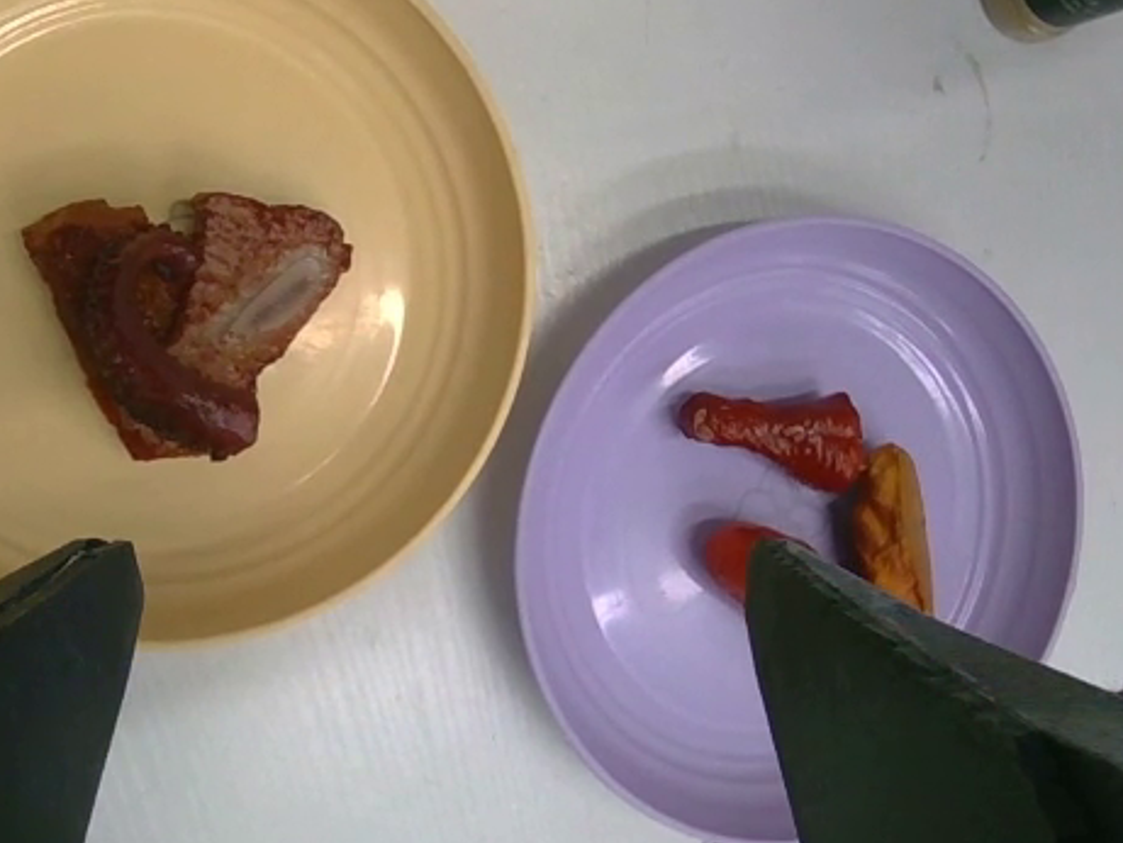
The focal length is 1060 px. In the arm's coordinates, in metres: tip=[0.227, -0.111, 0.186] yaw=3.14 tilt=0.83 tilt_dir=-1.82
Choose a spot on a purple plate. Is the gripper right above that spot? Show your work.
Purple plate: pixel (809, 308)
Where the gripper would land: (301, 456)
Error right in the image ≈ 0.163 m
Error up in the image ≈ 0.045 m
Image right, in the arm's axes = (cos(yaw), sin(yaw)) = (cos(3.14), sin(3.14)) = (-1.000, 0.002)
Image up, in the arm's axes = (-sin(yaw), cos(yaw)) = (-0.002, -1.000)
Move = error right * image right + error up * image up = 0.163 * (-1.000, 0.002) + 0.045 * (-0.002, -1.000) = (-0.163, -0.045) m
Goal = tip + move = (0.227, -0.111) + (-0.163, -0.045) = (0.064, -0.156) m
Length of the move = sqrt((-0.163)^2 + (-0.045)^2) = 0.169 m
Lined up (within 0.02 m)? 0.169 >= 0.02, so no
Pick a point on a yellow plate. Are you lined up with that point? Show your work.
Yellow plate: pixel (120, 40)
Where the gripper would land: (301, 456)
Error right in the image ≈ -0.048 m
Error up in the image ≈ 0.115 m
Image right, in the arm's axes = (cos(yaw), sin(yaw)) = (cos(3.14), sin(3.14)) = (-1.000, 0.002)
Image up, in the arm's axes = (-sin(yaw), cos(yaw)) = (-0.002, -1.000)
Move = error right * image right + error up * image up = -0.048 * (-1.000, 0.002) + 0.115 * (-0.002, -1.000) = (0.048, -0.115) m
Goal = tip + move = (0.227, -0.111) + (0.048, -0.115) = (0.275, -0.226) m
Length of the move = sqrt(0.048^2 + (-0.115)^2) = 0.125 m
Lined up (within 0.02 m)? 0.125 >= 0.02, so no
